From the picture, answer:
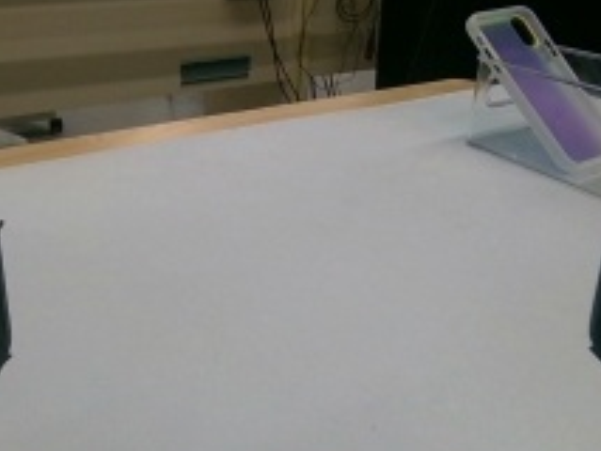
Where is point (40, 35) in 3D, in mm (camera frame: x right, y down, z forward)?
(-598, -438, 1334)

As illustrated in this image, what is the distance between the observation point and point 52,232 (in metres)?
0.345

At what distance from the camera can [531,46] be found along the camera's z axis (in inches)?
20.19

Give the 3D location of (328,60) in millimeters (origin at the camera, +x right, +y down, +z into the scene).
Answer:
(80, -492, 1819)

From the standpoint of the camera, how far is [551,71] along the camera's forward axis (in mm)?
494

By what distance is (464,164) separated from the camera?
0.477 meters

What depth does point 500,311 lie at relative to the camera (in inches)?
12.20

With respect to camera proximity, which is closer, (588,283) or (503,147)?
(588,283)

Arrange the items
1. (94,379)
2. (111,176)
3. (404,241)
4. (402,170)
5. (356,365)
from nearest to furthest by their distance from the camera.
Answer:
(94,379) → (356,365) → (404,241) → (111,176) → (402,170)

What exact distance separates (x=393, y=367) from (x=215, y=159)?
24.4cm

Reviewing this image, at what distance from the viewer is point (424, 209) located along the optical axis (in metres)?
0.403

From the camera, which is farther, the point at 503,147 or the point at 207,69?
the point at 207,69

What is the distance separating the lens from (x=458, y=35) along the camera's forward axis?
1.366 m

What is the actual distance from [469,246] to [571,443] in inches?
5.67

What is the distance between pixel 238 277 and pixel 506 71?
282 millimetres

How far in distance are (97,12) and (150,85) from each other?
23.8 cm

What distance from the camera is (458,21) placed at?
4.451ft

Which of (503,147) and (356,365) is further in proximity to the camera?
(503,147)

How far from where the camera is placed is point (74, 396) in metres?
0.235

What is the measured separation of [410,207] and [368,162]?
7.8cm

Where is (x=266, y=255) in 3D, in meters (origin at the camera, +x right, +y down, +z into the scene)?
(-0.020, 0.016, 0.340)

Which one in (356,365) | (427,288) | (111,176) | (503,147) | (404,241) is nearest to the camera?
(356,365)

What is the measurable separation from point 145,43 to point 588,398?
143.3cm
